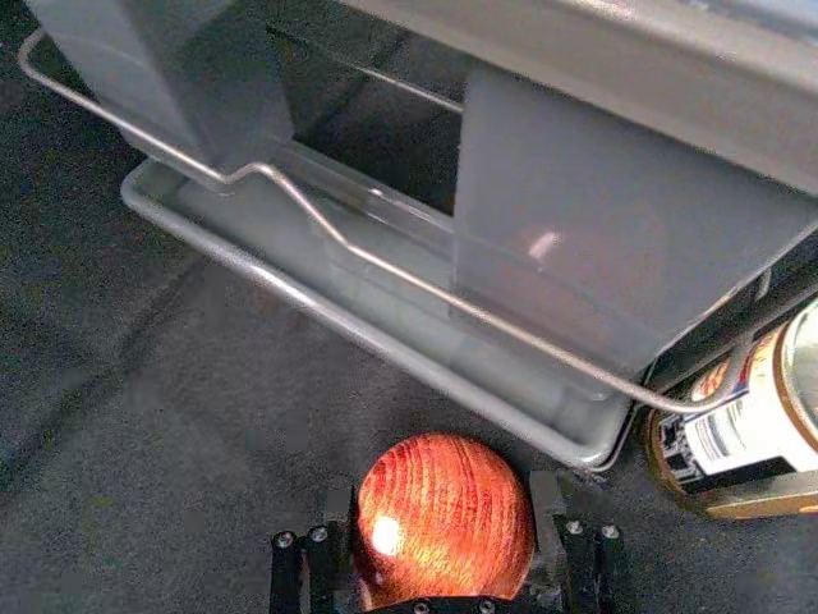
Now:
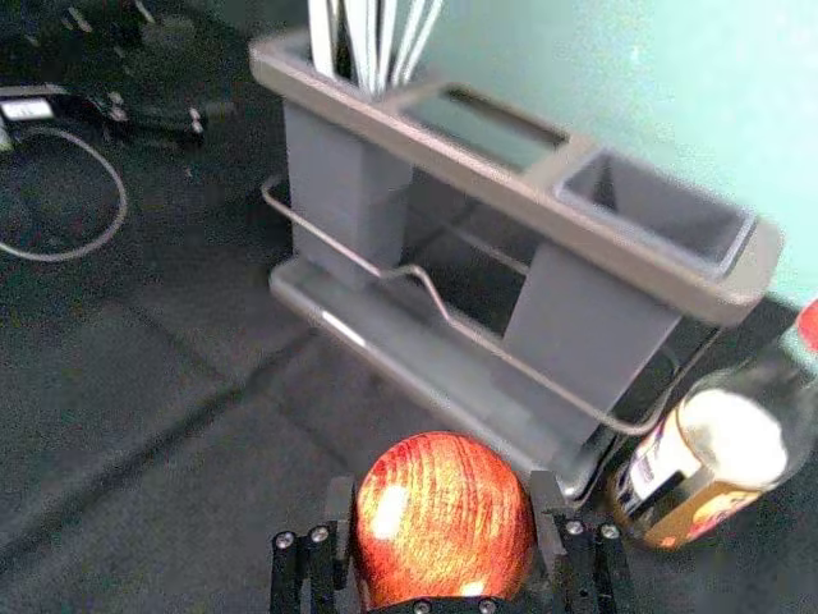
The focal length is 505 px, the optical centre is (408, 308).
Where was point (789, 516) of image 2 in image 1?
out of view
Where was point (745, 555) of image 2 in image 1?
out of view
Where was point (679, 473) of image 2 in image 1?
[781, 461]
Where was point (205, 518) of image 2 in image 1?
[85, 569]
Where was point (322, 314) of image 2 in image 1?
[201, 238]
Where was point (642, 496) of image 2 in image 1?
[707, 470]
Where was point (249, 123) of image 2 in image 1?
out of view
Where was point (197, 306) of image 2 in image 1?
[37, 257]
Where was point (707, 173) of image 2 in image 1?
out of view
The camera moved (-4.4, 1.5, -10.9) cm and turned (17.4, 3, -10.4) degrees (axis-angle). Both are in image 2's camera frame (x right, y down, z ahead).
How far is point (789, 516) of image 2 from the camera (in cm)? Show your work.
In image 1: out of view, so can't triangulate
Depth ≈ 28.7 cm
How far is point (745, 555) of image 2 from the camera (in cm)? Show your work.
In image 1: out of view, so can't triangulate
Depth ≈ 26.8 cm
